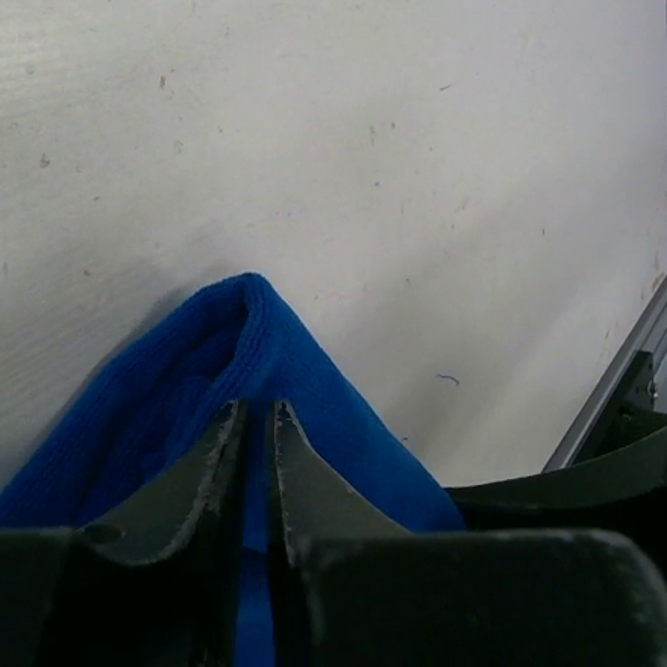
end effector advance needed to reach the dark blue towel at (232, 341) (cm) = 3
